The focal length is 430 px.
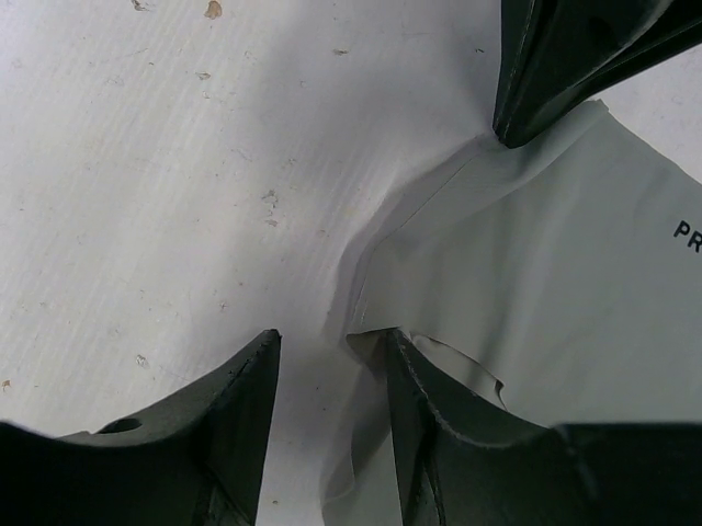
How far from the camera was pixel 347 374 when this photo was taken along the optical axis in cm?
16.0

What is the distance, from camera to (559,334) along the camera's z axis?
16.9 centimetres

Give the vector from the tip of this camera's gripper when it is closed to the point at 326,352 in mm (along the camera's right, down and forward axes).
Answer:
(-4, 8, 11)

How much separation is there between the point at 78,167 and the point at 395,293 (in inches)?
4.79

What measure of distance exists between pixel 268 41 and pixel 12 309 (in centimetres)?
13.1

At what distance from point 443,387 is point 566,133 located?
0.125 m

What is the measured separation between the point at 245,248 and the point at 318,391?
0.196ft

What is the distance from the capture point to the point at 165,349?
6.02 inches

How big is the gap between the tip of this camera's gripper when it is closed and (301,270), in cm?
2.8

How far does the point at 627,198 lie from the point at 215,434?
0.573 ft

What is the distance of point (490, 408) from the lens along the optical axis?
3.26 inches

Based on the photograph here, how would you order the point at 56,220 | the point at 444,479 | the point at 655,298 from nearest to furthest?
1. the point at 444,479
2. the point at 56,220
3. the point at 655,298

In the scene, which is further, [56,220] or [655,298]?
[655,298]

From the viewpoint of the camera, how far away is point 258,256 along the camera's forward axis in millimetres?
156

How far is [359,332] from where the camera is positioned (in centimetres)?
16.0

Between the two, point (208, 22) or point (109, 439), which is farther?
point (208, 22)

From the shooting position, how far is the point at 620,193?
171 millimetres

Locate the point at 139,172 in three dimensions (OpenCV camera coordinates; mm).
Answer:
(-78, -33, 151)

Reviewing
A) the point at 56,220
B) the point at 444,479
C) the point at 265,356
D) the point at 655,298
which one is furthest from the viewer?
the point at 655,298

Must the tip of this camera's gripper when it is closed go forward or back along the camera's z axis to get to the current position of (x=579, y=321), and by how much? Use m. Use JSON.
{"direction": "forward", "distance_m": 0.022}

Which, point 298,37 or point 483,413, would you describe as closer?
point 483,413

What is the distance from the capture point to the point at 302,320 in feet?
0.519

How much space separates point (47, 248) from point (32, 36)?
0.073 metres

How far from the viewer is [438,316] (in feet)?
0.537

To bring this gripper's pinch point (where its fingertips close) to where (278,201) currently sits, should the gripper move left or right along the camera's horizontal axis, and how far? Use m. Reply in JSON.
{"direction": "left", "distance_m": 0.021}

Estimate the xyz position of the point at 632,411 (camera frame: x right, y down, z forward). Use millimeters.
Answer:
(112, 60, 173)

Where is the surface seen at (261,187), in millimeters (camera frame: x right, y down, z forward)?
(-35, -29, 156)
